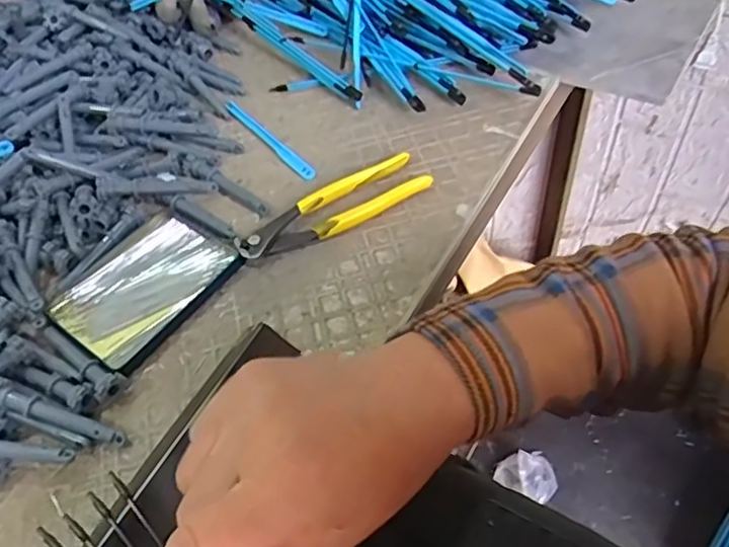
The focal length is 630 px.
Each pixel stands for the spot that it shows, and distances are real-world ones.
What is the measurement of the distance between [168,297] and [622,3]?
1.630 ft

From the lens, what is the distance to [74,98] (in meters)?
0.593

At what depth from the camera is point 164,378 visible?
1.450 feet

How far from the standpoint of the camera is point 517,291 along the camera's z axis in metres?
0.296

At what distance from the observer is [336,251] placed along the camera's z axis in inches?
19.43

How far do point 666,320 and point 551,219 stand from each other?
0.749 m

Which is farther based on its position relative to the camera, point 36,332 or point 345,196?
point 345,196

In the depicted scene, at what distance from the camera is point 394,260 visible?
0.482 meters

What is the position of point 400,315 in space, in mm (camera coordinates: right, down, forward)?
(26, 30, 454)

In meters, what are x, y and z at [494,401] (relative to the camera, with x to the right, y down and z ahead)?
(0.053, 0.052, 0.257)

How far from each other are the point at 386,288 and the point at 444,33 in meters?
0.274

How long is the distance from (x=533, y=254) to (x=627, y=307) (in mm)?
797

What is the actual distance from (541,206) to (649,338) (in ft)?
2.466

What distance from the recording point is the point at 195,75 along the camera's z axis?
25.03 inches

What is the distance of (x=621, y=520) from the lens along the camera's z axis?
1.053m

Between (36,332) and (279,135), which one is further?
(279,135)

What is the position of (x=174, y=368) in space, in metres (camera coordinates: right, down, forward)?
(-0.135, 0.067, 0.446)

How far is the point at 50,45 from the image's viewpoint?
633 millimetres

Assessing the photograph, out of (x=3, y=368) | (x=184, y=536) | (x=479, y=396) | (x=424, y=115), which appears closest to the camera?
(x=184, y=536)

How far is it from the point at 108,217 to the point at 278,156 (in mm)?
156

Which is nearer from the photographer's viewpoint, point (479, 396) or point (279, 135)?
point (479, 396)

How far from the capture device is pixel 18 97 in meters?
0.568

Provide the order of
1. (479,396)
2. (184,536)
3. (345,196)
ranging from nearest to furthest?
(184,536) → (479,396) → (345,196)
